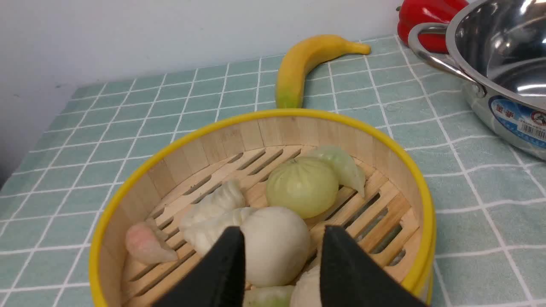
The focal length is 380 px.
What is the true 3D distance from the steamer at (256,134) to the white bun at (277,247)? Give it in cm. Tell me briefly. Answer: 15.6 cm
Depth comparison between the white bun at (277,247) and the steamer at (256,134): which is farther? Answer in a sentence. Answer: It would be the steamer.
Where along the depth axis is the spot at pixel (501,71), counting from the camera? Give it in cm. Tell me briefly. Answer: 39.7 cm.
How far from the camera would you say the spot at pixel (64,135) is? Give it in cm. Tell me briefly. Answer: Around 47.6 cm.
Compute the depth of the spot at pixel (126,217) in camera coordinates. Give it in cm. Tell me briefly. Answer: 29.2 cm or so.
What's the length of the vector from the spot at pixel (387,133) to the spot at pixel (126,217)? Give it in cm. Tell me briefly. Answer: Approximately 24.7 cm.
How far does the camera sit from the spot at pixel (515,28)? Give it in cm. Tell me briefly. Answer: 39.5 cm, roughly.
